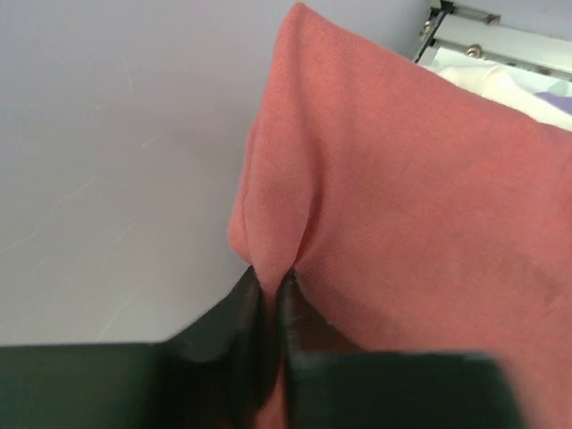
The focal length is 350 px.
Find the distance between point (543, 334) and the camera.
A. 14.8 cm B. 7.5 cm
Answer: A
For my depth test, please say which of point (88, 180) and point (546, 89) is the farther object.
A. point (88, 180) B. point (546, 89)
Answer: B
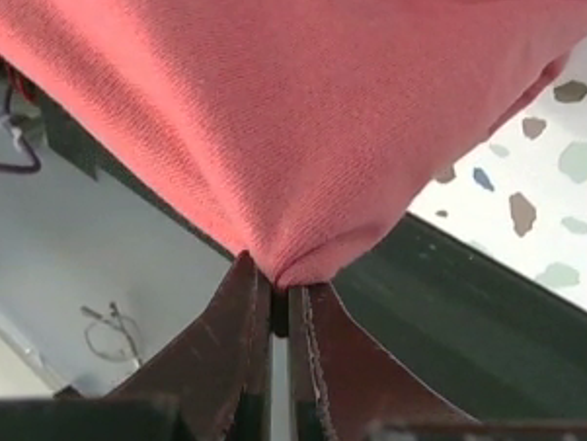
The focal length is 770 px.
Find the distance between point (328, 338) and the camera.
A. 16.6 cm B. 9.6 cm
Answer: B
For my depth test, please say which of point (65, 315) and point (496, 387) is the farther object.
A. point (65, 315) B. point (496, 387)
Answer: A
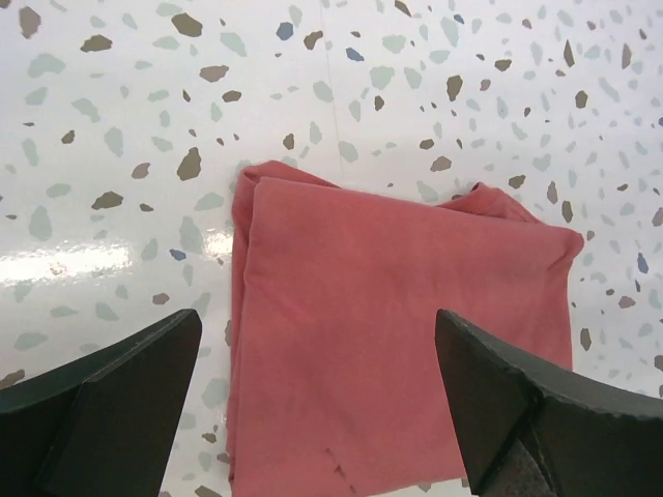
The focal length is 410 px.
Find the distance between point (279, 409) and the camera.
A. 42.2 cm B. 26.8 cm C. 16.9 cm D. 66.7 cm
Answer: B
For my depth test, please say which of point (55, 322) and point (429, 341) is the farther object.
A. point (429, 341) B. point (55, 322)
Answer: A
